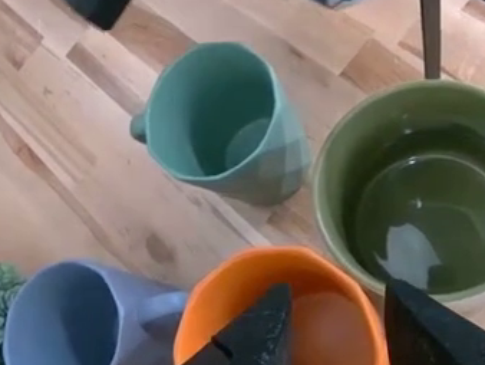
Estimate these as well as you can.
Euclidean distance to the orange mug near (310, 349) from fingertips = 17 cm
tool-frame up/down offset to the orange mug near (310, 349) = down 11 cm
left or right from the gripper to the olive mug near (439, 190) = right
